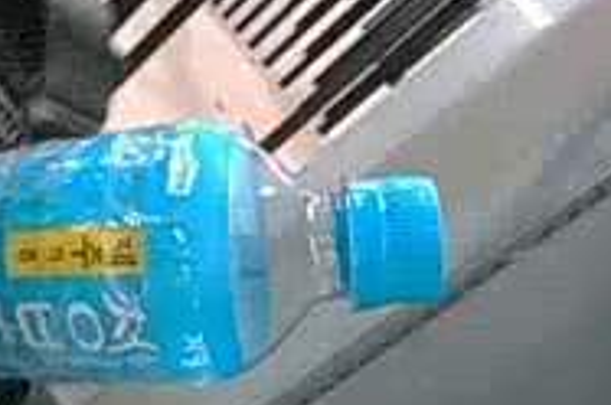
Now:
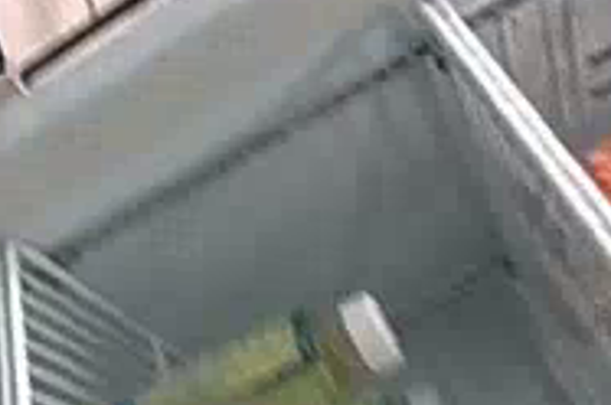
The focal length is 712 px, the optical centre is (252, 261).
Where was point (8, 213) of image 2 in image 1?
[191, 392]
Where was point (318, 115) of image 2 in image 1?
[547, 235]
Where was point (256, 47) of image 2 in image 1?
[463, 169]
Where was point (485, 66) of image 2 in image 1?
out of view
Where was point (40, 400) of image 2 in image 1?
out of view
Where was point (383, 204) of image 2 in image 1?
out of view
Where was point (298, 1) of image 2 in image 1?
[512, 107]
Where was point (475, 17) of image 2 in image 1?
out of view
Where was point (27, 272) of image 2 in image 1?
out of view
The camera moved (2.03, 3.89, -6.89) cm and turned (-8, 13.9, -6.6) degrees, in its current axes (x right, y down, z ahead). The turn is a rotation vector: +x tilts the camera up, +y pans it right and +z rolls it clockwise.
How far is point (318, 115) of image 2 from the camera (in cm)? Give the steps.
In image 1: (547, 235)
Lens distortion: small
With the camera's turn undone = (547, 235) rotated by (8, -13.9, 6.6) degrees = (369, 162)
Disparity in x = 369 - 318 = 51 px
Pixels from centre = 369 - 252 = 117 px
Depth = (focal length * move right - pixels from centre * move ahead) / disparity = (712 * 2.03 - 117 * (-6.89)) / 51 = (1445.36 - (-806.13)) / 51 = 2251.49 / 51 = 44.1 cm
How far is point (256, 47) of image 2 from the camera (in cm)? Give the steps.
In image 1: (463, 169)
Lens distortion: small
With the camera's turn undone = (463, 169) rotated by (8, -13.9, 6.6) degrees = (302, 86)
Disparity in x = 302 - 256 = 46 px
Pixels from centre = 302 - 252 = 50 px
Depth = (focal length * move right - pixels from centre * move ahead) / disparity = (712 * 2.03 - 50 * (-6.89)) / 46 = (1445.36 - (-344.5)) / 46 = 1789.86 / 46 = 38.9 cm
